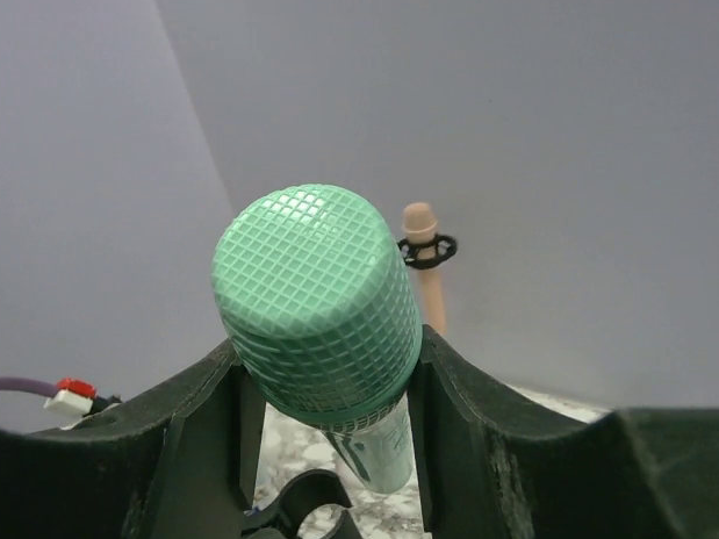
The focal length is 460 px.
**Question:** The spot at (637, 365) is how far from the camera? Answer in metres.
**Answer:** Roughly 0.674 metres

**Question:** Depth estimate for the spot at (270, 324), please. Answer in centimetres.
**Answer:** Roughly 7.6 centimetres

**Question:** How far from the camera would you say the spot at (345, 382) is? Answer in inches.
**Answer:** Roughly 3.5 inches

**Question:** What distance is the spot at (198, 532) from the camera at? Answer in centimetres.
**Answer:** Roughly 7.8 centimetres

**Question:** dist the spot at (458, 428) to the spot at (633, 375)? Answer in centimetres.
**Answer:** Roughly 74.2 centimetres

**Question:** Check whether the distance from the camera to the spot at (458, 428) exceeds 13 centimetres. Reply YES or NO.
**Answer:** NO

